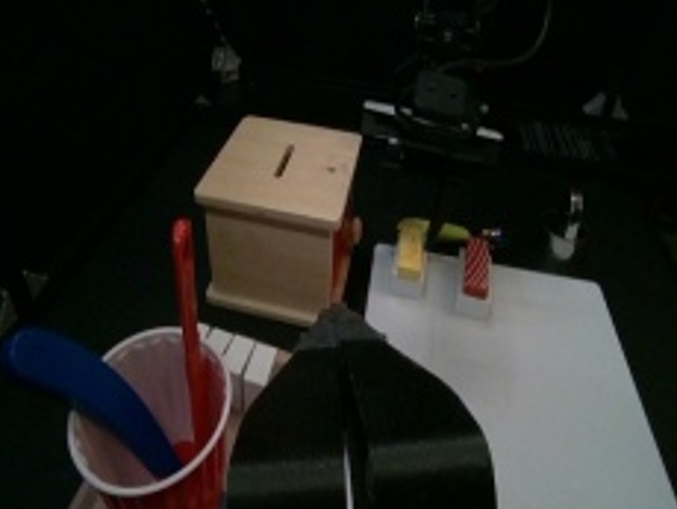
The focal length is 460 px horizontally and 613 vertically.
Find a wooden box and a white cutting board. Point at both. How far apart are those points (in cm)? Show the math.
Wooden box: at (284, 230), depth ≈ 46.1 cm
White cutting board: at (548, 381), depth ≈ 45.3 cm
Offset across the image ≈ 28.4 cm
Depth offset = 46.1 - 45.3 = 0.8 cm
Straight-line distance = √(offset across the image² + depth offset²) = √(28.4² + 0.8²) = 28.4 cm
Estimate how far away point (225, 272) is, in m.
0.508
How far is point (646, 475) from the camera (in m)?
0.388
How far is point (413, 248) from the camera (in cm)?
54.1
